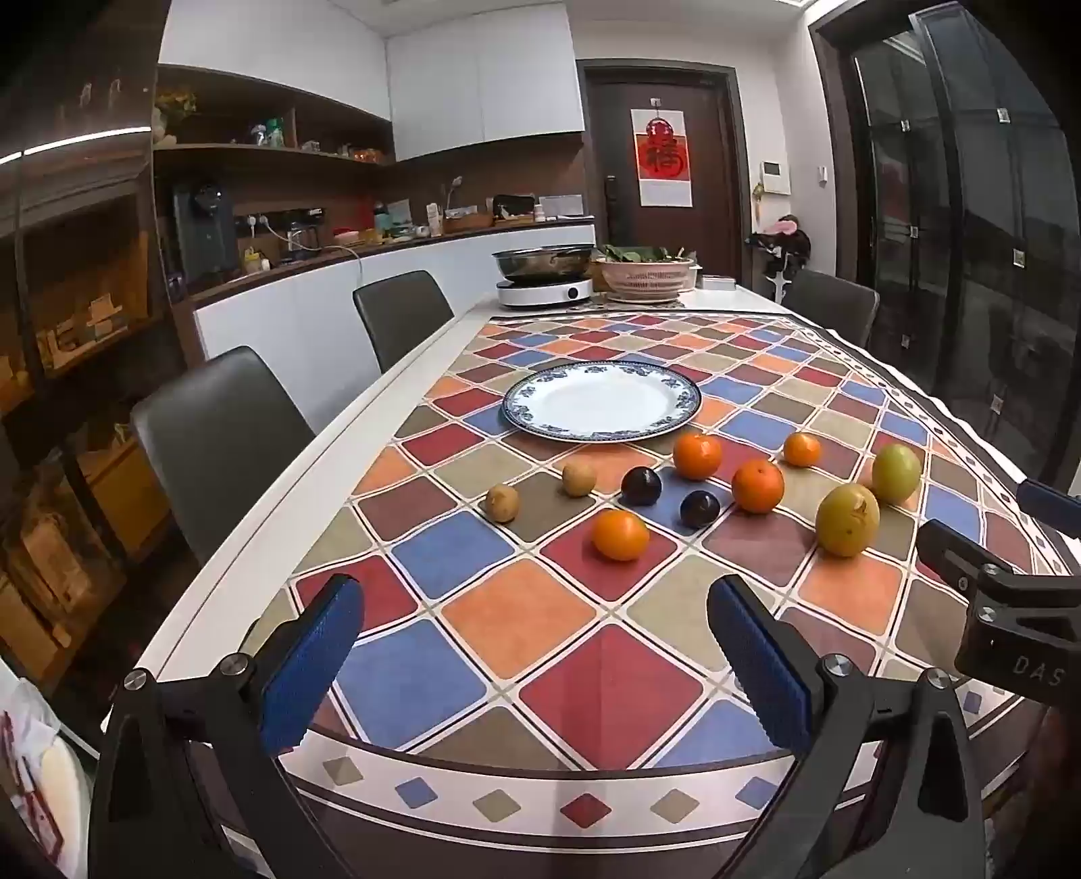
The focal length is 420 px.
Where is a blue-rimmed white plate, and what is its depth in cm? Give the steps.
Location: (625, 401)
Endpoints: (502, 404), (701, 400)
Span in the image = √((701 − 502)² + (404 − 400)²) = 199 px
True span ≈ 21.4 cm
Depth = focal length × true span ÷ span in the image = 420 × 21.4 ÷ 199 = 45.2 cm
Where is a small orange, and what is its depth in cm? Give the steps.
Location: (621, 535)
Endpoints: (593, 528), (648, 542)
Span in the image = √((648 − 593)² + (542 − 528)²) = 57 px
True span ≈ 3.5 cm
Depth = focal length × true span ÷ span in the image = 420 × 3.5 ÷ 57 = 25.8 cm
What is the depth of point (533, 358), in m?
0.63
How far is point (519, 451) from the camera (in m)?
0.39
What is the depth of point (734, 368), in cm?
52.4
